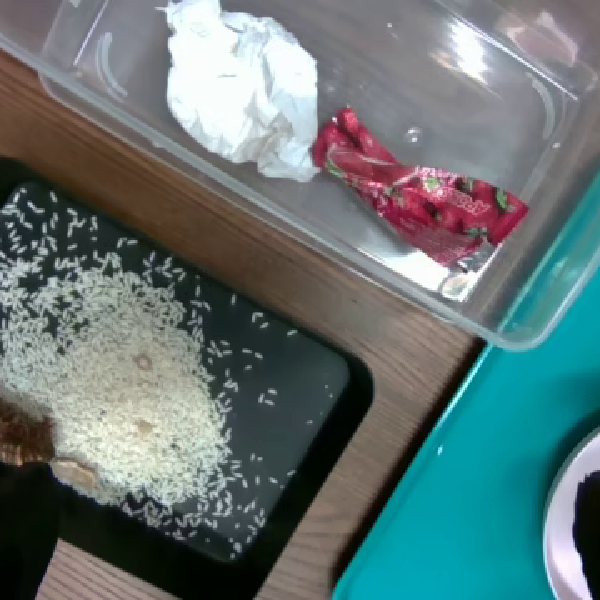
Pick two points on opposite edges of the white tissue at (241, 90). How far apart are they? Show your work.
True size ≈ 8.4 cm
Edge pixels: (167, 92), (315, 89)
Size in the image = √((315 − 167)² + (92 − 89)²) = 148 px
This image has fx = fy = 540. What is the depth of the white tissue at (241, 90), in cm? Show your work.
Depth = focal length × true size ÷ size in the image = 540 × 8.4 ÷ 148 = 30.6 cm
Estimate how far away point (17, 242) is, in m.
0.34
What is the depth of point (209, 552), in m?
0.37
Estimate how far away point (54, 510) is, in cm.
9.6
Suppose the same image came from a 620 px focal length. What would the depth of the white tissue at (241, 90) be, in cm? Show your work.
Depth = focal length × true size ÷ size in the image = 620 × 8.4 ÷ 148 = 35.2 cm
